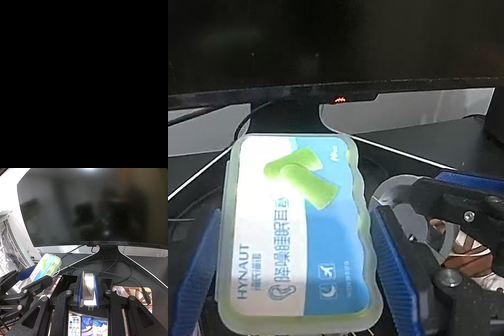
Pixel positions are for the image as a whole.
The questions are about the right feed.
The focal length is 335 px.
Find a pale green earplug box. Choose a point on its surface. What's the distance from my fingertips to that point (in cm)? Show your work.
Where the fingertips would meet: at (296, 212), depth ≈ 13.1 cm
Pale green earplug box: at (289, 199), depth ≈ 11.6 cm
Ahead = object depth - fingertip depth = 11.6 - 13.1 = -1.5 cm
Right of the fingertips ≈ -0.2 cm
Down from the fingertips ≈ -0.9 cm
Straight-line distance = √(ahead² + right² + down²) = √((-1.5)² + (-0.2)² + (-0.9)²) = 1.8 cm
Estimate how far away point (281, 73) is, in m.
0.225
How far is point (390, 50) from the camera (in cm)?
24.0
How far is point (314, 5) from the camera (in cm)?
20.6
